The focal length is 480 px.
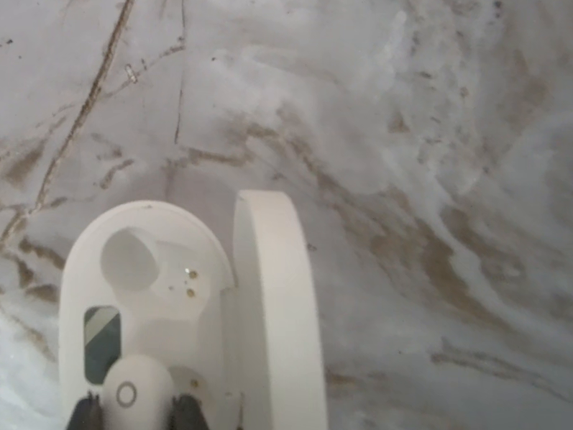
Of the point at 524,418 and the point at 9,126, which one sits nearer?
the point at 9,126

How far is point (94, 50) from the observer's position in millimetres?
123

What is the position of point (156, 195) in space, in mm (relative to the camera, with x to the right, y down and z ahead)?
(-35, -5, 125)

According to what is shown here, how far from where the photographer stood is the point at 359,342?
0.14 meters

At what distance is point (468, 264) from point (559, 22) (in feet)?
0.21

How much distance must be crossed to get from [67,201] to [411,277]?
0.296ft

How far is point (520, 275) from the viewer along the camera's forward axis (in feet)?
0.47

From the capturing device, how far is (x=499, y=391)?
0.14 m

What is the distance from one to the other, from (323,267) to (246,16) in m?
0.07

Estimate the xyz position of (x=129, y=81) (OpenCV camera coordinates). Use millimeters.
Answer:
(-43, -34, 124)

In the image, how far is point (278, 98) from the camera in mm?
133

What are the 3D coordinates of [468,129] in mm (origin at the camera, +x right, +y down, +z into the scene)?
(44, -22, 144)

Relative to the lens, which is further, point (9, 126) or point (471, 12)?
point (471, 12)

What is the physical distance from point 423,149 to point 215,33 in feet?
0.20

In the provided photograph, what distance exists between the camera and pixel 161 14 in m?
0.13

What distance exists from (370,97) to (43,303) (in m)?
0.10

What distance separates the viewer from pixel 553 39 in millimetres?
149

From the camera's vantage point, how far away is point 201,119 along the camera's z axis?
12.9cm

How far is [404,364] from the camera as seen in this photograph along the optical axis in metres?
0.14

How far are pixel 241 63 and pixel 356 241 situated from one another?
0.172ft
